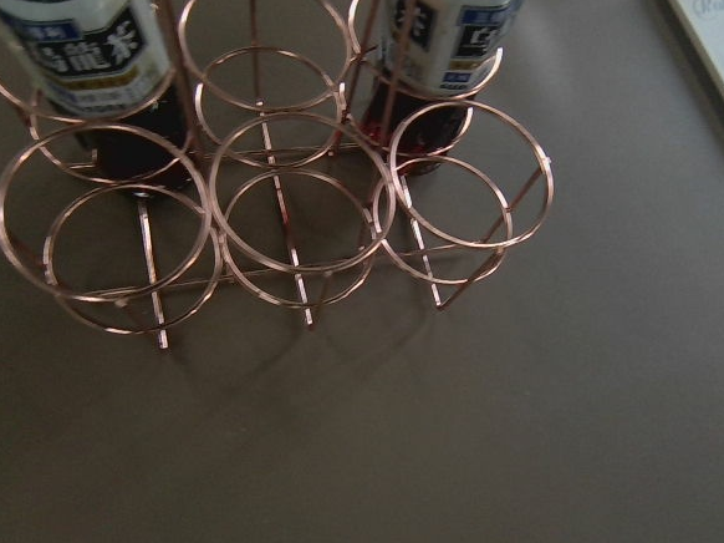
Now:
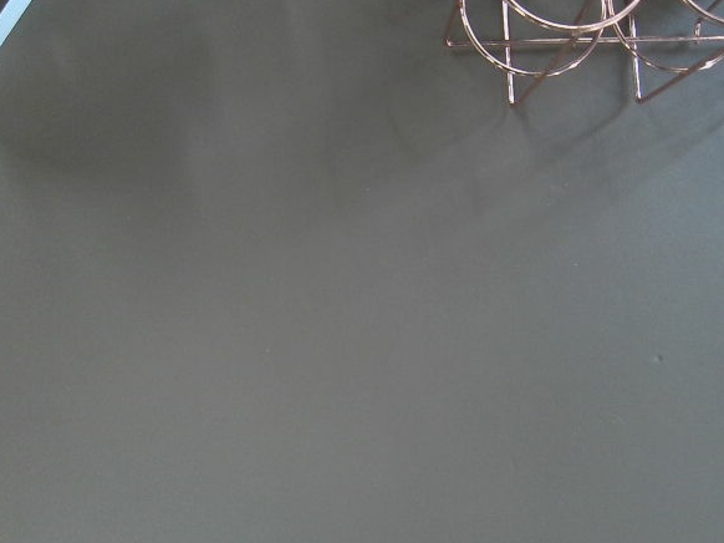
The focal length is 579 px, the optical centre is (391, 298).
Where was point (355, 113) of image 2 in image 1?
out of view
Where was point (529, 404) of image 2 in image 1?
out of view
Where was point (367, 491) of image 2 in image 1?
out of view
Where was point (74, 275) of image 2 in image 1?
out of view
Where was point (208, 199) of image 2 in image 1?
out of view
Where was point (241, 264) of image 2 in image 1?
out of view
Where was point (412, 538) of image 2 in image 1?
out of view
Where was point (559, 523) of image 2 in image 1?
out of view
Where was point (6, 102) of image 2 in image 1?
out of view
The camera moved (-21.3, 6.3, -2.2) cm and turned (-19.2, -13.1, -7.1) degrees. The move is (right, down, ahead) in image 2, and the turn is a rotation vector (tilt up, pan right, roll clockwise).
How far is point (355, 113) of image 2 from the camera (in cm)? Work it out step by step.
Match in image 1: out of view, so can't triangulate
Estimated depth ≈ 38.5 cm
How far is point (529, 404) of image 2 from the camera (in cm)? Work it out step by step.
Match in image 1: out of view, so can't triangulate
Estimated depth ≈ 39.5 cm
